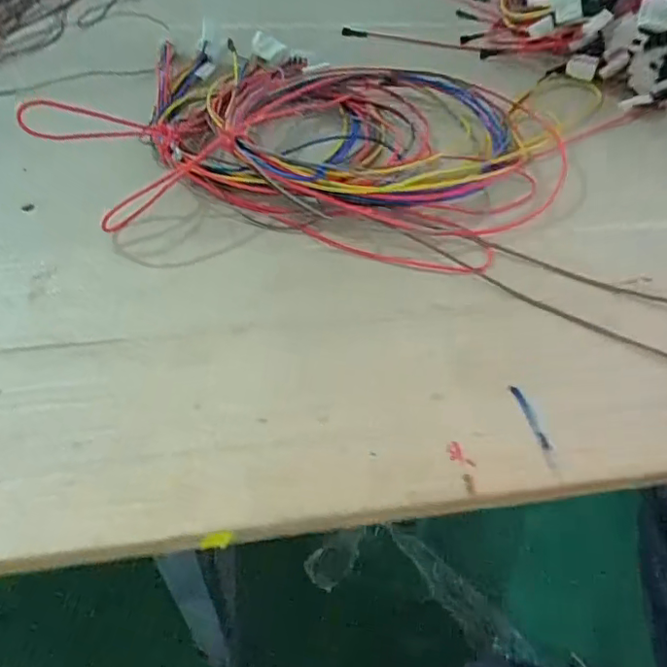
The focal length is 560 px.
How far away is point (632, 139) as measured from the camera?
1.523ft

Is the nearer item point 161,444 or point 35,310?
point 161,444

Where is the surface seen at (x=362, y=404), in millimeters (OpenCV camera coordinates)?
(14, 35, 277)

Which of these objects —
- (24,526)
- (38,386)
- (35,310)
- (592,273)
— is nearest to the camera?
(24,526)

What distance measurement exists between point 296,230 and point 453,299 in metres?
0.111

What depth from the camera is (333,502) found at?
0.242 m

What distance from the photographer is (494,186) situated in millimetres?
388

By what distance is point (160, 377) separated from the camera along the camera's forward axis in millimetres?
284

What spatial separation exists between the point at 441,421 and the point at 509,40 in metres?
0.454

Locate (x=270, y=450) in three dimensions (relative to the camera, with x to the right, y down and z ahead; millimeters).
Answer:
(-29, 54, 258)

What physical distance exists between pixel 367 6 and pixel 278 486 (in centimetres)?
61.6

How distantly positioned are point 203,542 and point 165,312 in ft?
0.427

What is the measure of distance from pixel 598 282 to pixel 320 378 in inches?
7.26

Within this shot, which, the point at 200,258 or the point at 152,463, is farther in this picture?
the point at 200,258

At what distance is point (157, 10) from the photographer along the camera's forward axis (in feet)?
1.983

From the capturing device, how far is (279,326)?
313 mm

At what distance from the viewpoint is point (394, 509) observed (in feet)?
0.795

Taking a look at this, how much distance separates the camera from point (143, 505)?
9.42 inches

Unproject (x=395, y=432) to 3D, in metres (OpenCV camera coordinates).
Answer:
(0.030, 0.047, 0.268)

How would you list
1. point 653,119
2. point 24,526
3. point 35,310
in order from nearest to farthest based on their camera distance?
point 24,526
point 35,310
point 653,119

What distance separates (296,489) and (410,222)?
0.193m

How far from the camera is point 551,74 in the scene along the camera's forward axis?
53.6cm

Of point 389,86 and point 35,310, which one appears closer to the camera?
point 35,310
